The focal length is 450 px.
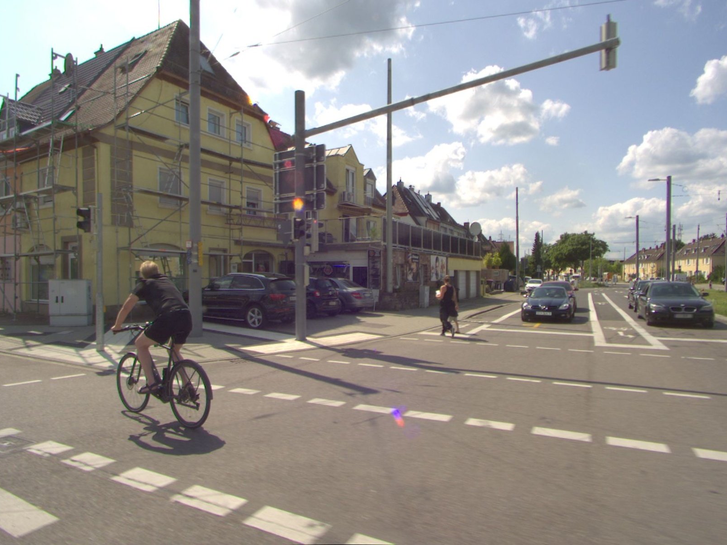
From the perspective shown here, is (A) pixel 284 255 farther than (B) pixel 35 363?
Yes

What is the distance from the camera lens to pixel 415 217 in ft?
150

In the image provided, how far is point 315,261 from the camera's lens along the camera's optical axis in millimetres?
23184

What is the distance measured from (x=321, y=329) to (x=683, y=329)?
38.5ft

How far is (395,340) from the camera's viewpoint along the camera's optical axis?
1211 centimetres

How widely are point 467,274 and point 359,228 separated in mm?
10214

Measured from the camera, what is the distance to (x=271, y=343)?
1124 centimetres

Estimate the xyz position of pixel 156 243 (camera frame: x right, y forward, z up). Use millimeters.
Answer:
(-7913, 16715, 1066)

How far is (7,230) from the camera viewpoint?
16848mm

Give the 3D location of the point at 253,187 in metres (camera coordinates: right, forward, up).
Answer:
(-5.25, 21.05, 3.90)

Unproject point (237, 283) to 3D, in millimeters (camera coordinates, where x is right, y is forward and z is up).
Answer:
(-4123, 14426, -351)

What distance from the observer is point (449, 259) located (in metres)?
30.2

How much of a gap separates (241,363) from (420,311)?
1310 centimetres

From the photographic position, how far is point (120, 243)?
50.2 ft

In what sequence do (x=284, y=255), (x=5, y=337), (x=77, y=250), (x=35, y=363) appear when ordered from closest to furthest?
(x=35, y=363) → (x=5, y=337) → (x=77, y=250) → (x=284, y=255)

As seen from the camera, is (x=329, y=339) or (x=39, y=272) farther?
(x=39, y=272)

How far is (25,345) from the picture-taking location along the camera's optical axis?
408 inches

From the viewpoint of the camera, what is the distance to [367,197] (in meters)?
28.5

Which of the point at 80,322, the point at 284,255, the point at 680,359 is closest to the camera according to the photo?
the point at 680,359

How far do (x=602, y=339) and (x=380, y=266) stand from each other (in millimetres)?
10397

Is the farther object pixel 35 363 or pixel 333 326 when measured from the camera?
pixel 333 326

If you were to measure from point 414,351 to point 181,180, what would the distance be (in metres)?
11.9

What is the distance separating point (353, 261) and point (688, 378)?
1575cm
